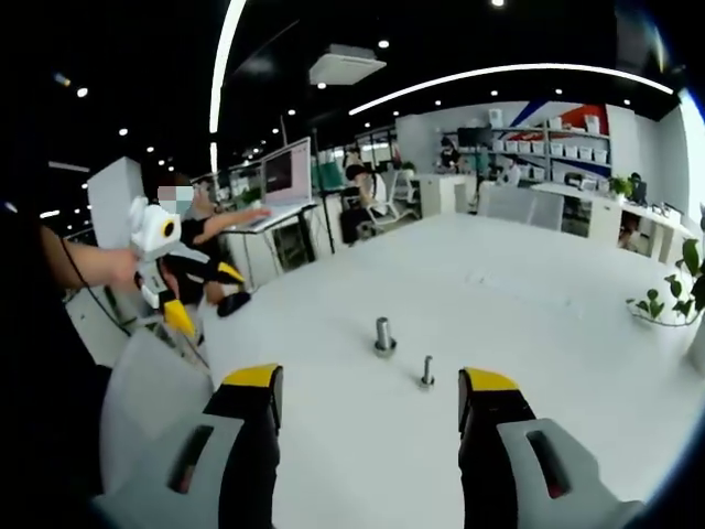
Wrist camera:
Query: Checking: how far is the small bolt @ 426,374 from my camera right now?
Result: Somewhere near 27.0 cm.
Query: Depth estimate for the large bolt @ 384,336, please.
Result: About 33.5 cm.
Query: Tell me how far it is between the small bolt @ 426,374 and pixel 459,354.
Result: Just about 8.8 cm.
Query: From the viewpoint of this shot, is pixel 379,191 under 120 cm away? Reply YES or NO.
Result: NO
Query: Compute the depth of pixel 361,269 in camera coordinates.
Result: Its depth is about 65.6 cm.
